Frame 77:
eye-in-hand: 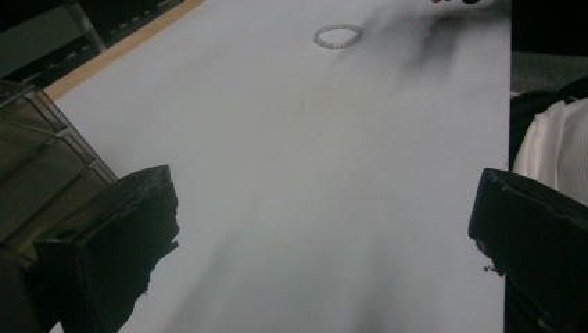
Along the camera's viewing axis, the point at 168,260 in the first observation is 21.0cm out.
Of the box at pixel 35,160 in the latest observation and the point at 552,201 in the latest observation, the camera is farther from the box at pixel 35,160 in the latest observation.
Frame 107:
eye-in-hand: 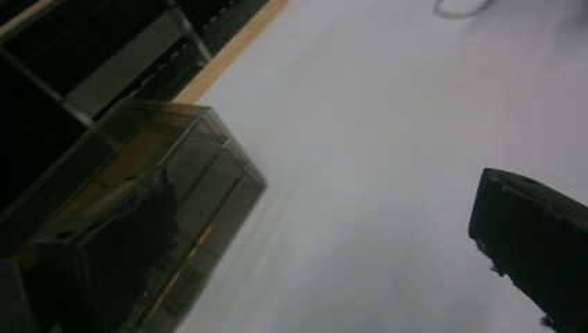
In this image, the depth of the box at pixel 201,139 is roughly 21.9cm.
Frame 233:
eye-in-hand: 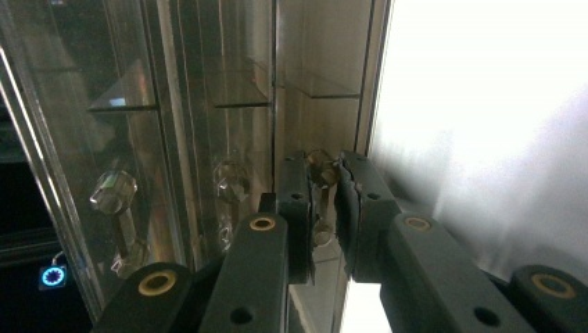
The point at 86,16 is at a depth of 6.7cm.
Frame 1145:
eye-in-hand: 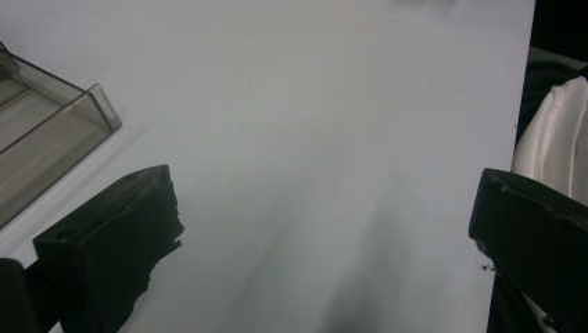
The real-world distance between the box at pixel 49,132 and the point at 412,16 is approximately 27.8cm.
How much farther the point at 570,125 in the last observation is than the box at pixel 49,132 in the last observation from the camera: 7.1cm.
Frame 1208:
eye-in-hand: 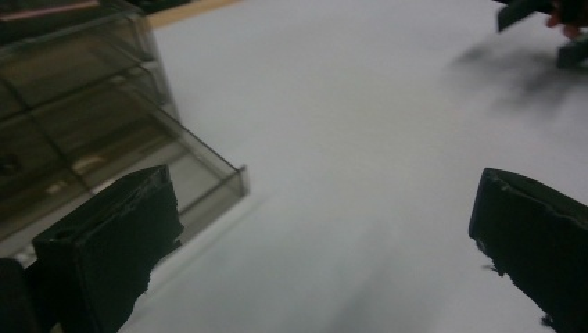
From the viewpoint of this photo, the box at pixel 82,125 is 19.2cm away.
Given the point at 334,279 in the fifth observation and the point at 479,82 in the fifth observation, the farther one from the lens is the point at 479,82 in the fifth observation.
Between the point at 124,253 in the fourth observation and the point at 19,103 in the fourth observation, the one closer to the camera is the point at 124,253 in the fourth observation.
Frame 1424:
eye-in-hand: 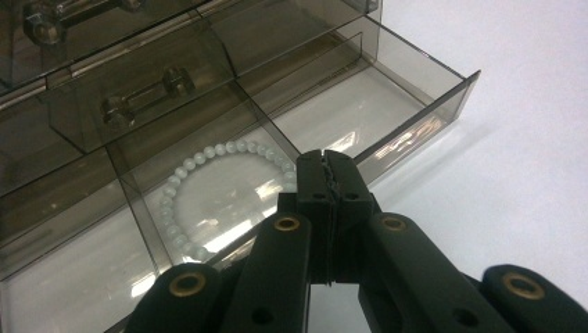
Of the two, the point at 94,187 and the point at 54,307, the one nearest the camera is the point at 54,307.
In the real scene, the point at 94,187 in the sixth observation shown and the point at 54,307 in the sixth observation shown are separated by 5.7cm, point to point.
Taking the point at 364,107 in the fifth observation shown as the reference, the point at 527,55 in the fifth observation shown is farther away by 8.0cm.
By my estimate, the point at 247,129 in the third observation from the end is 17.5cm from the camera.
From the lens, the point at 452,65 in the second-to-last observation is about 35.0cm away.
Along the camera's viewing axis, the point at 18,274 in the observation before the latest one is 4.8cm out.
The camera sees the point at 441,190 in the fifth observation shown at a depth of 22.4cm.
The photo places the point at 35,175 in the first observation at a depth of 20.4cm.
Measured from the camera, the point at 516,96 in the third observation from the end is 21.0cm away.
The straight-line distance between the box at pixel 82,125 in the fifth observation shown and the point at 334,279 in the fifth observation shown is 18.6cm.
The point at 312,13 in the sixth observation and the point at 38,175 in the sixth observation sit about 13.3cm from each other.
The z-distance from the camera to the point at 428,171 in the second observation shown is 23.4cm.
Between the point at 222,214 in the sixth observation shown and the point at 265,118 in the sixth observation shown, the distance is 5.4cm.
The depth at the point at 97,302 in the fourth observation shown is 5.7cm.
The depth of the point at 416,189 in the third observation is 8.0cm.
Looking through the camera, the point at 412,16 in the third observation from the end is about 26.4cm away.
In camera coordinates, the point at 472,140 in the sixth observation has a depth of 14.0cm.
